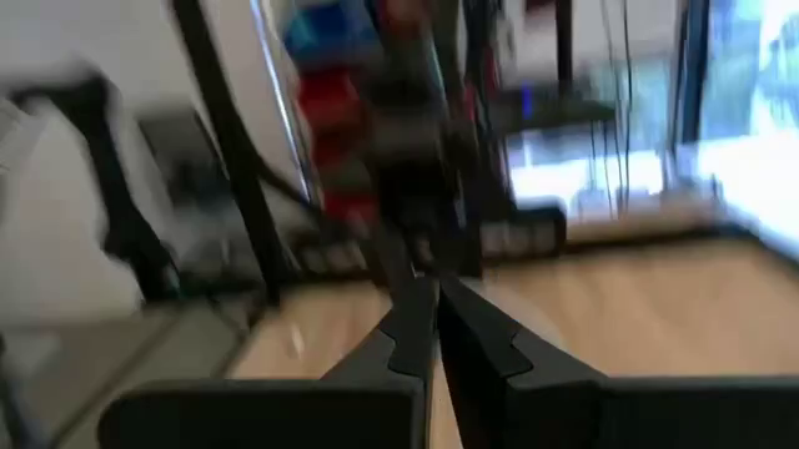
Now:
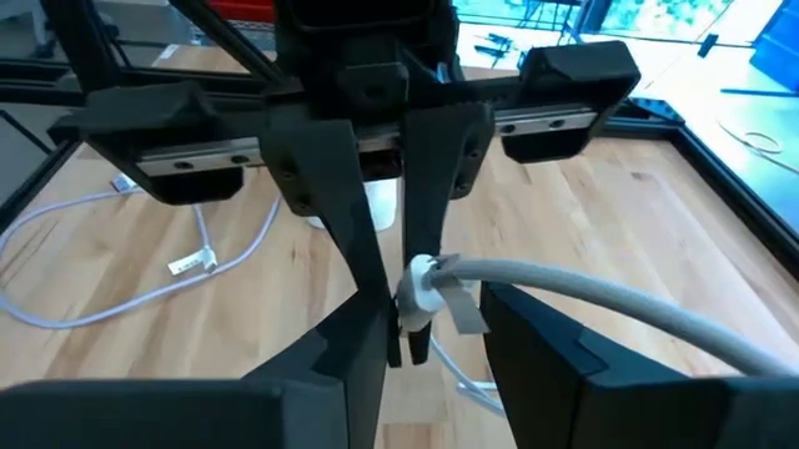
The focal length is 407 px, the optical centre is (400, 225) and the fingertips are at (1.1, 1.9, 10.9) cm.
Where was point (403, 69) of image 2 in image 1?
[432, 212]
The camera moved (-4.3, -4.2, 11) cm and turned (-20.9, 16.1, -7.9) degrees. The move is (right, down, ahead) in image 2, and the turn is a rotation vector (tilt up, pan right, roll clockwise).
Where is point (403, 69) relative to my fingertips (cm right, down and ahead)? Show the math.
In image 1: (432, 212)
Lens distortion: small
Without the rotation = (432, 212) rotated by (20.9, -16.1, 7.9) degrees = (326, 49)
Parallax in x = 326 − 403 = -77 px
Pixels from centre = 326 − 400 = -74 px
Depth = (focal length × move right − pixels from centre × move ahead) / parallax = (407 × (-4.3) − (-74) × 11) / (-77) = (-1750.1 − (-814)) / (-77) = -936.1 / (-77) = 12.2 cm
Right of the camera = (x − centre x) × depth / focal length = (403 − 400) × 12.2 / 407 = 0.1 cm
Down from the camera = (y − centre y) × depth / focal length = (69 − 225) × 12.2 / 407 = -4.7 cm
Offset = (right, down, depth) − fingertips = (0.1, -4.7, 12.2) − (1.1, 1.9, 10.9) = (-1.0, -6.6, 1.3) cm
If I closed now, would that point be between the fingertips? no
